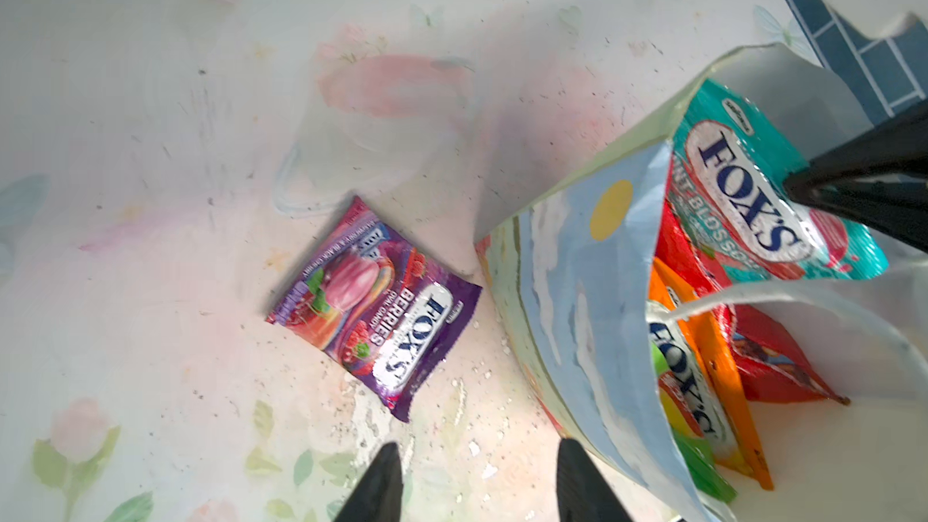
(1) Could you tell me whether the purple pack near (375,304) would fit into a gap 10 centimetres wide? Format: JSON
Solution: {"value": false}
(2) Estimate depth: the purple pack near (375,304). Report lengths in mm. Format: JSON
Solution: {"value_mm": 355}
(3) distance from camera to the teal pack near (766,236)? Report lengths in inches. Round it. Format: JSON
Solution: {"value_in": 9}
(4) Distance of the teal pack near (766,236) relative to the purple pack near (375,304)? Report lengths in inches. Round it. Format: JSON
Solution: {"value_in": 12}
